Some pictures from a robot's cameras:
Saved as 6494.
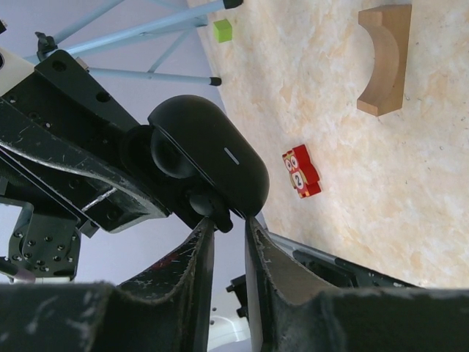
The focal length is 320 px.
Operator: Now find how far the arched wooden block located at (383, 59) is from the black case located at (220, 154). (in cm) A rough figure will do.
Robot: Best guess: 18 cm.
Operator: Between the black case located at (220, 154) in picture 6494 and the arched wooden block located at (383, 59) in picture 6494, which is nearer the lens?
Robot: The black case is nearer.
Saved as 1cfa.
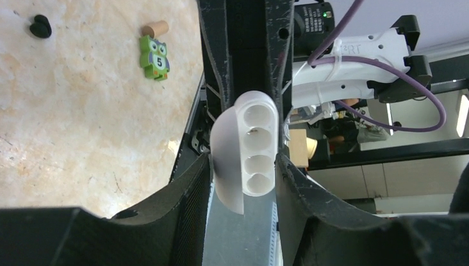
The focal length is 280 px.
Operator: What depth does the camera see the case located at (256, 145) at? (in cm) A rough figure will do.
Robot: About 15 cm.
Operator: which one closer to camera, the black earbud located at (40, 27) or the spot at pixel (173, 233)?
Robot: The spot at pixel (173, 233) is nearer the lens.
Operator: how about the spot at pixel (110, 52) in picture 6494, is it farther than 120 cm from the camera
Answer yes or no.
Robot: No
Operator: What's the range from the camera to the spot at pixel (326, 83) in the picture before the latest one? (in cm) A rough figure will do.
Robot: 34 cm from the camera.
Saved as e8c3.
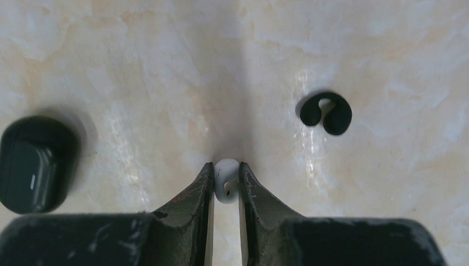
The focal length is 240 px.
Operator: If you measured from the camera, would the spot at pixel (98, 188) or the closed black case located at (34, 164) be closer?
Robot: Pretty sure it's the closed black case located at (34, 164).
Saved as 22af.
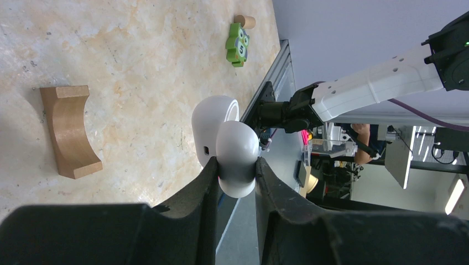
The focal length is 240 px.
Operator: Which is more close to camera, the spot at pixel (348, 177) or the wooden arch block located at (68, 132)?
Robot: The wooden arch block located at (68, 132) is the nearer one.
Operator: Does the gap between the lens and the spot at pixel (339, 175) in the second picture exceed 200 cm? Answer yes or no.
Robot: Yes
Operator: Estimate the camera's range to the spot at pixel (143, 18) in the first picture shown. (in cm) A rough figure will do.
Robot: Depth: 76 cm.
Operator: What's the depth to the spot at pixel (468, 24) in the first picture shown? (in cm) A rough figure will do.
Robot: Maybe 18 cm.
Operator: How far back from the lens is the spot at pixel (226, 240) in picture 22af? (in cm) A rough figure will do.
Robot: 47 cm.
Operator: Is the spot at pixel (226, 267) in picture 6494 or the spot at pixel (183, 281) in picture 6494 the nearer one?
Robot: The spot at pixel (183, 281) in picture 6494 is nearer the lens.
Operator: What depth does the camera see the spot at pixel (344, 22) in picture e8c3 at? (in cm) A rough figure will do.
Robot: Close to 13 cm.
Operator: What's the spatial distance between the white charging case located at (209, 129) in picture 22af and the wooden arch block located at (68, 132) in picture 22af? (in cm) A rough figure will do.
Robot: About 14 cm, straight-line.
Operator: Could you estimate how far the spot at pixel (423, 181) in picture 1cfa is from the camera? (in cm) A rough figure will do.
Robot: Its depth is about 391 cm.
